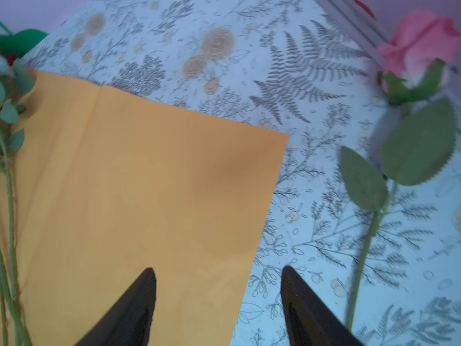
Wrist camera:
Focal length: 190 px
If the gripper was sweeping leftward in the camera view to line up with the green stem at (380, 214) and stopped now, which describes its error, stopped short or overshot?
overshot
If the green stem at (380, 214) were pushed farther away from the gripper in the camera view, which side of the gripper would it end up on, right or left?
right
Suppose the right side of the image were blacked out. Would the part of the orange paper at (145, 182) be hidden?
no
